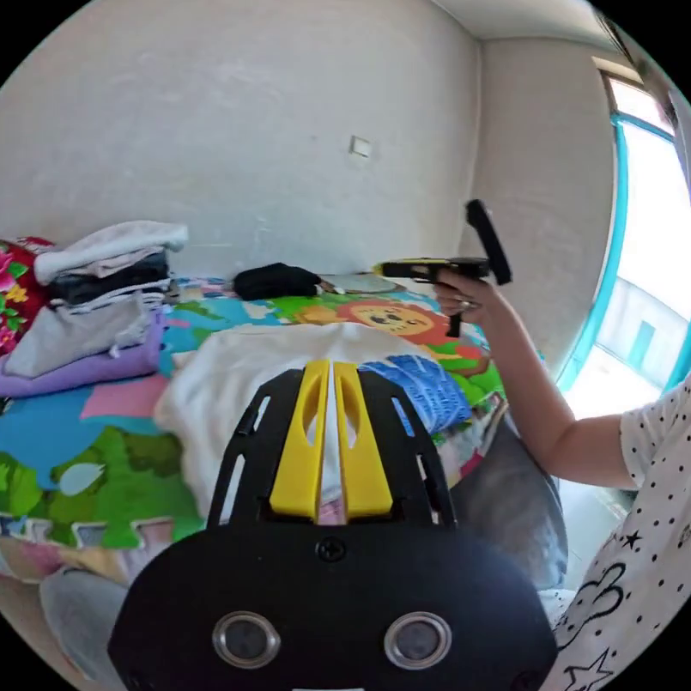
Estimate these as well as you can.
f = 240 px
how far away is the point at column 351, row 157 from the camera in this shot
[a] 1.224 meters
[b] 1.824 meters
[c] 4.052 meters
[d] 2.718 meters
a
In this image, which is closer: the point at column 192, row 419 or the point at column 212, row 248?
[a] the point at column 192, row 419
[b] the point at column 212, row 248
a
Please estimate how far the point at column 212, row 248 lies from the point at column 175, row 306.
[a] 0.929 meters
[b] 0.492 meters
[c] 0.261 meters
b
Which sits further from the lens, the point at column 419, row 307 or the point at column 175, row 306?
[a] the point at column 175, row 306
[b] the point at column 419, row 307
b
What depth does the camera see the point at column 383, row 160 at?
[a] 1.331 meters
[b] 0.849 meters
a
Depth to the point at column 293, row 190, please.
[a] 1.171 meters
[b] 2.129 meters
a
